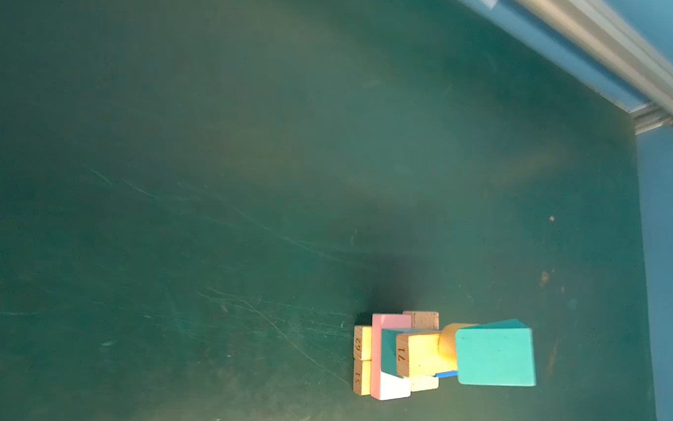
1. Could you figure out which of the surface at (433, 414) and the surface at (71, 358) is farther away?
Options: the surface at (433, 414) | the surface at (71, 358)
the surface at (433, 414)
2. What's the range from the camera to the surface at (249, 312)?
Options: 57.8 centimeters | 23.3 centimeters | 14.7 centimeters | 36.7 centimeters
23.3 centimeters
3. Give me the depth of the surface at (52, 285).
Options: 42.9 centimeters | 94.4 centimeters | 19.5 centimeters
19.5 centimeters
